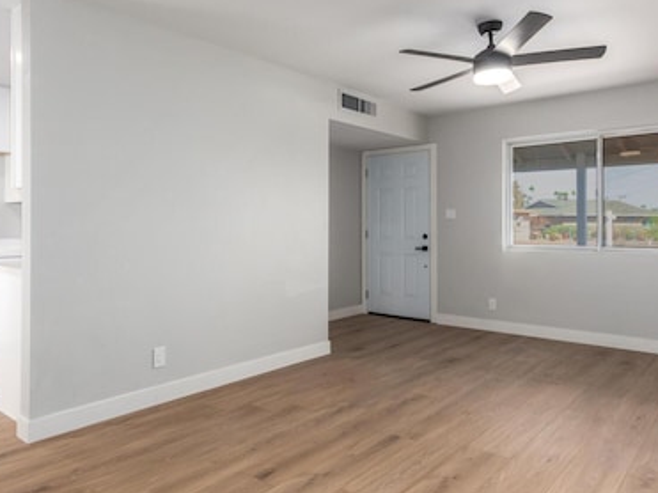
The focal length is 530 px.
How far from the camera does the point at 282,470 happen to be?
8.80 feet

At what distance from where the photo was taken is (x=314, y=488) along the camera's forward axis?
2.51m

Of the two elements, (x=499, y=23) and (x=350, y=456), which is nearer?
(x=350, y=456)

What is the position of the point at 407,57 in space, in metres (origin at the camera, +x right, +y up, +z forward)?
(0.63, 1.53, 4.22)

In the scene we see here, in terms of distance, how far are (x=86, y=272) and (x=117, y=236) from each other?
298mm

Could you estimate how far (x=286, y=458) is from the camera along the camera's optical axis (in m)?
2.82

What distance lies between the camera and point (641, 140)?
5203 millimetres

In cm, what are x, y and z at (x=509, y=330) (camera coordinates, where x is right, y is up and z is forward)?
(199, -92, 595)

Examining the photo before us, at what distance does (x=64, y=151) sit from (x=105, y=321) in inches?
42.3

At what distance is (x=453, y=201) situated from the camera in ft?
20.8

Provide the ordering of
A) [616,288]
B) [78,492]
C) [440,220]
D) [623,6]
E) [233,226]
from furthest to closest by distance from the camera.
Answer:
1. [440,220]
2. [616,288]
3. [233,226]
4. [623,6]
5. [78,492]

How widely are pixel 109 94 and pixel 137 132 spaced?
0.29m

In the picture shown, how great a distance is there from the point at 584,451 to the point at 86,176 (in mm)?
3270

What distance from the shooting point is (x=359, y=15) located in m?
3.36

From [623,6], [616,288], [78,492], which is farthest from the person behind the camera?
[616,288]

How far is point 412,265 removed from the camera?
267 inches

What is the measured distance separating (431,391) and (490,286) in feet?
8.09

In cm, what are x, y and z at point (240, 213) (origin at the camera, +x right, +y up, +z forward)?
(-71, 27, 416)

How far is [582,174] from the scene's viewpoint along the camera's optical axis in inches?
219

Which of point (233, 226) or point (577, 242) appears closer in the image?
point (233, 226)

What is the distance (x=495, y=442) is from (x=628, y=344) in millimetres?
2916

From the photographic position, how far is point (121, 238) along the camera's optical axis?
3373 mm

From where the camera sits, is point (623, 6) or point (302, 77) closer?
point (623, 6)
